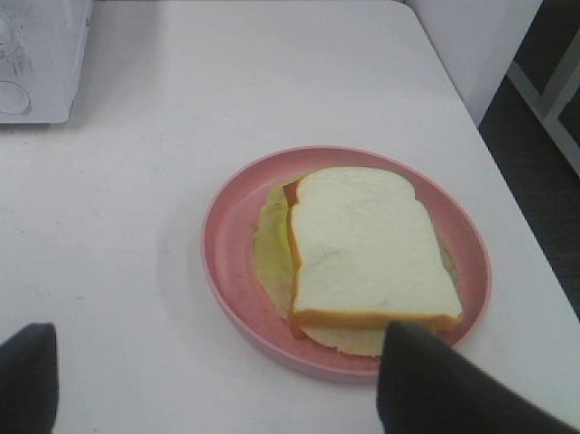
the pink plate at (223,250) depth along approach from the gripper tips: 29.3 centimeters.
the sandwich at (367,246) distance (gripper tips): 28.5 centimeters.
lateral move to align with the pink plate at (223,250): Right by 0.8 centimeters.
